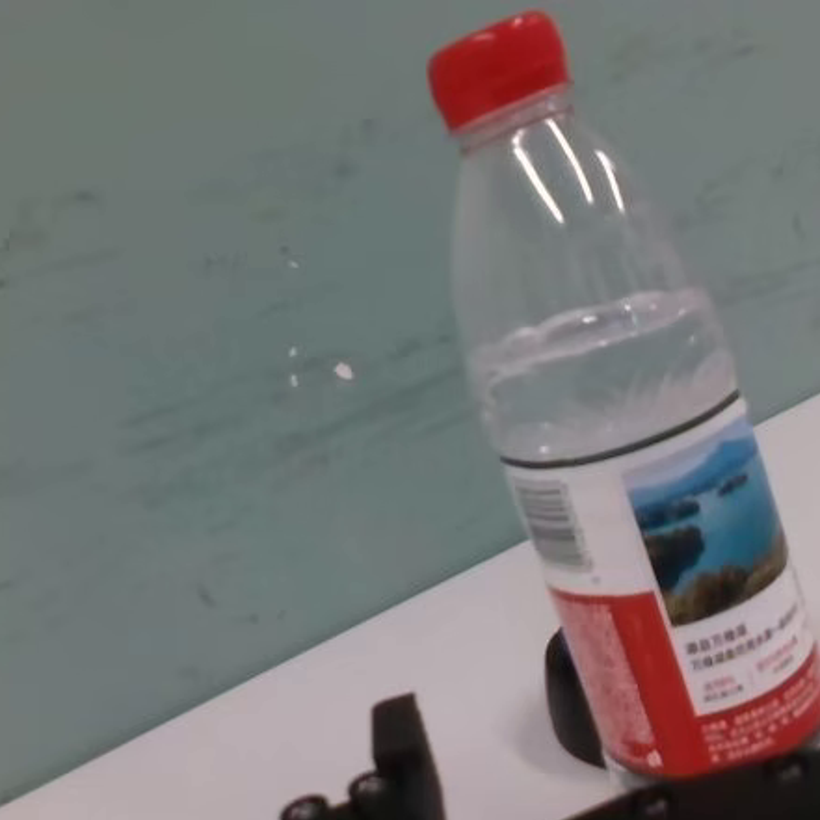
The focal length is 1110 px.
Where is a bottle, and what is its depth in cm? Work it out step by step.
Location: (599, 363)
Endpoints: (491, 439), (731, 359)
Size in the image = sqrt((731 - 491)^2 + (439 - 359)^2) = 253 px
True size ≈ 6.1 cm
Distance from the camera = focal length * true size / size in the image = 1110 * 6.1 / 253 = 26.8 cm
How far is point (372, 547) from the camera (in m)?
0.576
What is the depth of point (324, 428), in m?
0.559
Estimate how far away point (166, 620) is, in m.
0.536
